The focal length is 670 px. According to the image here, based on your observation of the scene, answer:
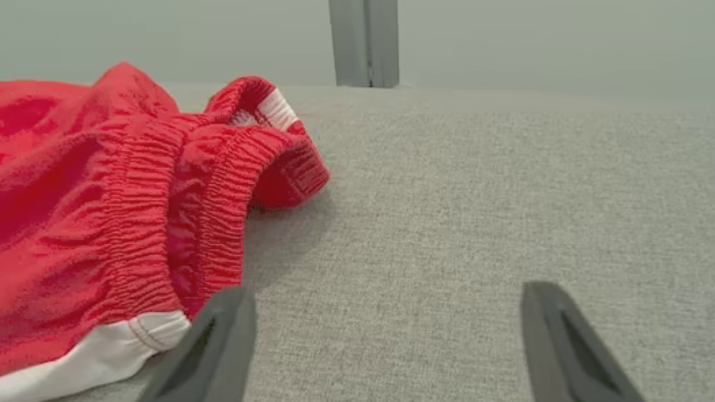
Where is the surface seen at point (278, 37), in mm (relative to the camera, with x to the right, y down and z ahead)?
(-87, -182, 769)

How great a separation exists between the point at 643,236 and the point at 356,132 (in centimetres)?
16.7

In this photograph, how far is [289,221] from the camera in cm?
30.1

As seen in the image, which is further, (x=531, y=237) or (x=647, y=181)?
(x=647, y=181)

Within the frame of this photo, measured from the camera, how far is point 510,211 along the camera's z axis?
29.9 centimetres

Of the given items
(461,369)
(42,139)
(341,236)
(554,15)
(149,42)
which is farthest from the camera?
(149,42)

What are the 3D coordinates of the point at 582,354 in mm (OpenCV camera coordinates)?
(31, 21, 90)

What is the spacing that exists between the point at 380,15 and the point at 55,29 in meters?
0.393

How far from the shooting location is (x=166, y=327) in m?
0.216

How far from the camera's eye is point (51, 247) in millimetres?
220

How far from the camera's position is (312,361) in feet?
0.755

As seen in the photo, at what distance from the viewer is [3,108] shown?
33.1 cm

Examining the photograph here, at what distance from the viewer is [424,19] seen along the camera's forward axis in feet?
2.406

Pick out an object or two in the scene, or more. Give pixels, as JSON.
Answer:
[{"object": "elastic waistband", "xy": [173, 211]}]

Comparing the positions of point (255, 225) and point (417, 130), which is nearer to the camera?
point (255, 225)

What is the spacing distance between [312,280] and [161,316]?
68 millimetres

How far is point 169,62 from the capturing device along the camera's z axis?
0.809 meters

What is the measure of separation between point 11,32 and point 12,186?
0.686 metres
